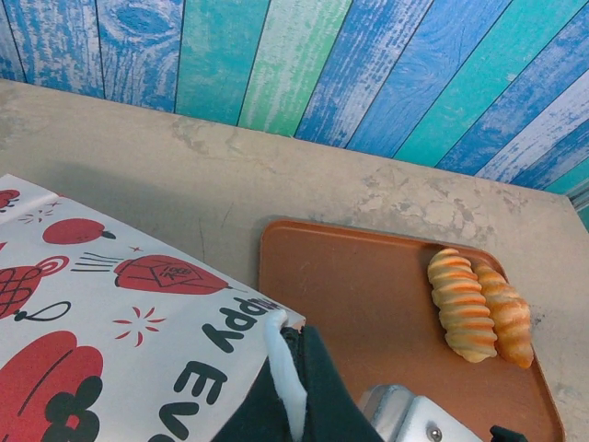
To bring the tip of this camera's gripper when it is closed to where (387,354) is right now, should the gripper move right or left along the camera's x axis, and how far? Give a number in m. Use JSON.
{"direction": "right", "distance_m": 0.106}

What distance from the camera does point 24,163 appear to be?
1.304ft

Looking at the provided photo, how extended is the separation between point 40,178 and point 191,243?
7.12 inches

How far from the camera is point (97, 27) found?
427 millimetres

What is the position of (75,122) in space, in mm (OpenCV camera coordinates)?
(-278, -125, 449)

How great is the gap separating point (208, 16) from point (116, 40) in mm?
120

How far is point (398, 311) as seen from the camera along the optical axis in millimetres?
453

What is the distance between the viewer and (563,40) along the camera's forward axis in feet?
1.596

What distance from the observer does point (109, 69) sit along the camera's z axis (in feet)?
1.545

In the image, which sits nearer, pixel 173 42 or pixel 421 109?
pixel 173 42

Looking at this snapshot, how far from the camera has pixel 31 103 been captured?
44.2 centimetres

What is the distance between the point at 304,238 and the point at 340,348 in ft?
0.468

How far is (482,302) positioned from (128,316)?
436mm

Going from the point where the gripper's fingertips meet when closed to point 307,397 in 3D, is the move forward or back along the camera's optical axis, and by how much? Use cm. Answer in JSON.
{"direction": "back", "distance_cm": 3.5}

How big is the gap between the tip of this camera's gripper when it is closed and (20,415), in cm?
10.8

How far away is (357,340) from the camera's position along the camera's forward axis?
41.3 cm

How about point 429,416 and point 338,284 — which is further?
point 338,284

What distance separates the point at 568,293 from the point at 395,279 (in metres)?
0.338

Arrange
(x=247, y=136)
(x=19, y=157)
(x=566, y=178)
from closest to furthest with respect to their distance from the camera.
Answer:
(x=19, y=157)
(x=247, y=136)
(x=566, y=178)

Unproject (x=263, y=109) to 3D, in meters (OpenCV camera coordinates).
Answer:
(-0.049, -0.170, 0.545)

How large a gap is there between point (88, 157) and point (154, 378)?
1.236ft

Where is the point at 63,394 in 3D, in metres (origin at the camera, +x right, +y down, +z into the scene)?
(-0.085, 0.063, 0.130)

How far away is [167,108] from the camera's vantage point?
0.527m

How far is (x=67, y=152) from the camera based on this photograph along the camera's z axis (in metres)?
0.423

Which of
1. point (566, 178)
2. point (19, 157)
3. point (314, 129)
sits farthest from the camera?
point (566, 178)

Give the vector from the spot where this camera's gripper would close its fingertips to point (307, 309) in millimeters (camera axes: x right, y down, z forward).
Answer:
(13, 68, 317)

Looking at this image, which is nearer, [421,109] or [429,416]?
[429,416]
